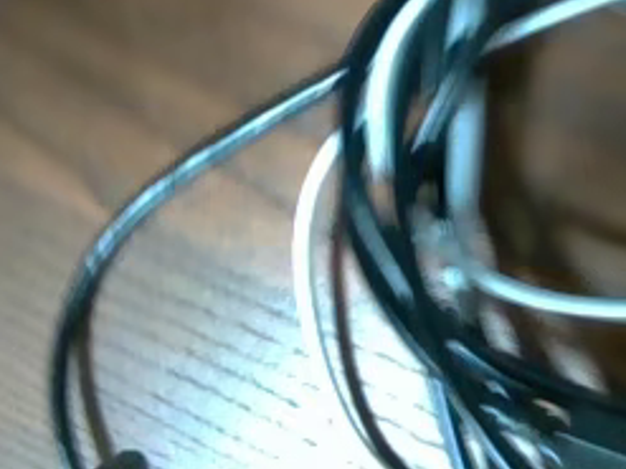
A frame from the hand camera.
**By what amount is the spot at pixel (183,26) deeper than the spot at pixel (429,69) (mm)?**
27 mm

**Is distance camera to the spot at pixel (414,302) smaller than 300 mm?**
Yes

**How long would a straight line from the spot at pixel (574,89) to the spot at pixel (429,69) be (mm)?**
26 mm

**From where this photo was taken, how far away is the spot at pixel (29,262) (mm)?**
193 mm

